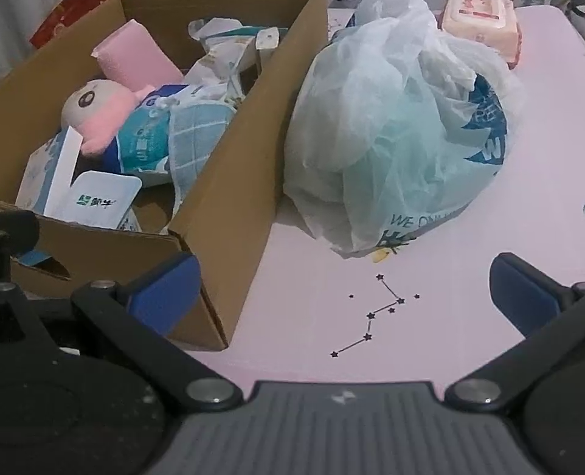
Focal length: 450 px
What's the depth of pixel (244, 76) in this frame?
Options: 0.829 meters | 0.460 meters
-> 0.460 meters
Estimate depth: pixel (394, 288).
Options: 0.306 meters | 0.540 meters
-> 0.306 meters
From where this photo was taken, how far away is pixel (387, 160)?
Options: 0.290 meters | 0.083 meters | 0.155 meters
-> 0.290 meters
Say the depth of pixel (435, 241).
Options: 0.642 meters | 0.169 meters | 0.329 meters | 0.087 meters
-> 0.329 meters
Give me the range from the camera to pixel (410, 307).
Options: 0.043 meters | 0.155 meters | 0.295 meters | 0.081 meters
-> 0.295 meters
